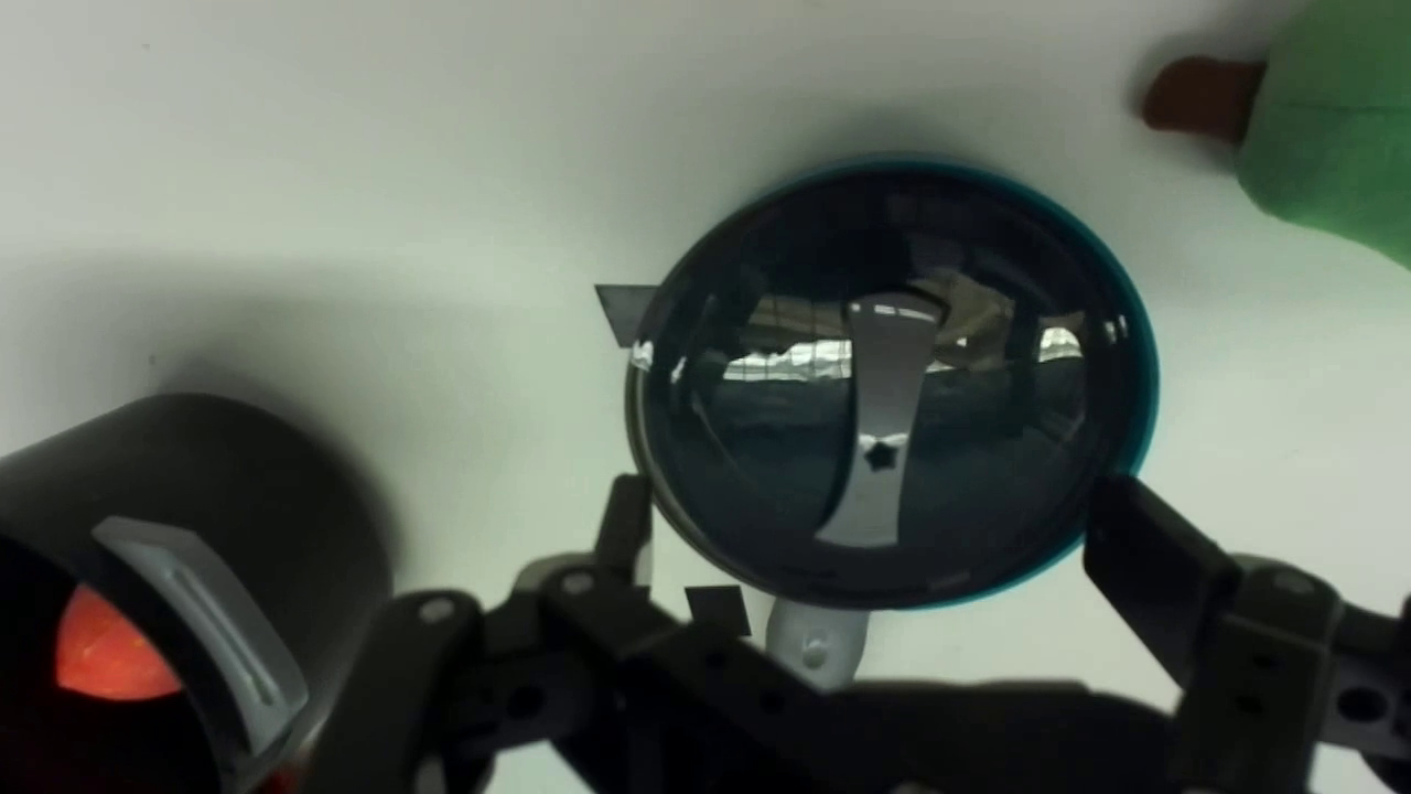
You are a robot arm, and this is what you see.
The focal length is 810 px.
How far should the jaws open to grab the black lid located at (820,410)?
11.3 cm
